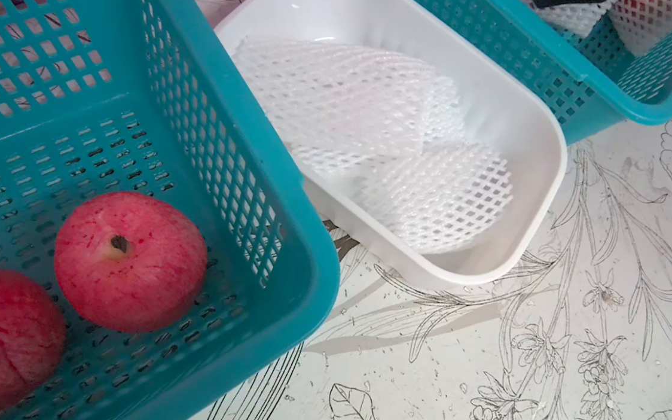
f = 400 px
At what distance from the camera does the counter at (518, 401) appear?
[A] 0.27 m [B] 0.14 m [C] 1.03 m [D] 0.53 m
A
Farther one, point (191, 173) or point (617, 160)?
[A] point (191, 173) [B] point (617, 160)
B
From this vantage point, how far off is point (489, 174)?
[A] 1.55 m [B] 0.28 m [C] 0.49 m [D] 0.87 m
B
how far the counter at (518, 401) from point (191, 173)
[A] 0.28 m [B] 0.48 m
A
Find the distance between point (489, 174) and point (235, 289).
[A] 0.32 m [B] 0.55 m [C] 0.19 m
C
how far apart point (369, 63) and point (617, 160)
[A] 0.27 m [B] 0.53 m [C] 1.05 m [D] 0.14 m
A
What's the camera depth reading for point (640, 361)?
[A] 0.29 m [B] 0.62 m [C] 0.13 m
A
